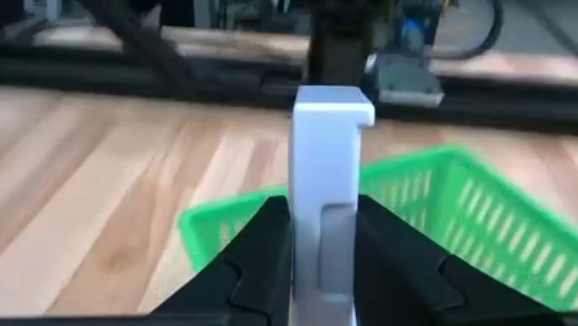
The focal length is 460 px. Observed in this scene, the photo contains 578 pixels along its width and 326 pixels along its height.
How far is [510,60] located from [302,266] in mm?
464

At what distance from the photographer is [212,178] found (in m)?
0.32

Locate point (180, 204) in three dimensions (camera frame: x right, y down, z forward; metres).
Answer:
(-0.068, 0.025, 0.291)

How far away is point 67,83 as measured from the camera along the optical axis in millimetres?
411

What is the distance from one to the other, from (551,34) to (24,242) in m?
3.55

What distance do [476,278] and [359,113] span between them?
1.63 inches

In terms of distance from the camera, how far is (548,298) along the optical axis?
0.652ft

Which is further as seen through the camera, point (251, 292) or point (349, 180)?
point (349, 180)

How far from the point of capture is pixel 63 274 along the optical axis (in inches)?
9.51

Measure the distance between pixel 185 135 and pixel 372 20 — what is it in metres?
0.17

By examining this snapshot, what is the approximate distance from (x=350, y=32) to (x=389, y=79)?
6.4 cm

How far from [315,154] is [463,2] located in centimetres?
355.7

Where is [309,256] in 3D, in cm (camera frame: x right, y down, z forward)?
(0.5, 2.1, 10.3)

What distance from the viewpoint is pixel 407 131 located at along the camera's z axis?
14.66 inches

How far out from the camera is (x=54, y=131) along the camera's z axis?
36.0 centimetres

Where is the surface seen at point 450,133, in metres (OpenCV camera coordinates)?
(0.130, -0.024, 0.372)

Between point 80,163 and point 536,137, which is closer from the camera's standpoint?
point 80,163

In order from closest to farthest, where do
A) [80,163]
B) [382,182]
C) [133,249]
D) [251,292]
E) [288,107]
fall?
[251,292]
[382,182]
[133,249]
[80,163]
[288,107]

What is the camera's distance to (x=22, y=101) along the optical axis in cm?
39.9

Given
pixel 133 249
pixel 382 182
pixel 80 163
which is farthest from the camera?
pixel 80 163

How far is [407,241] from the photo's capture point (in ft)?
0.27

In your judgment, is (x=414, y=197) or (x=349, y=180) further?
(x=414, y=197)

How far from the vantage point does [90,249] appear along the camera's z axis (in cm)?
25.6
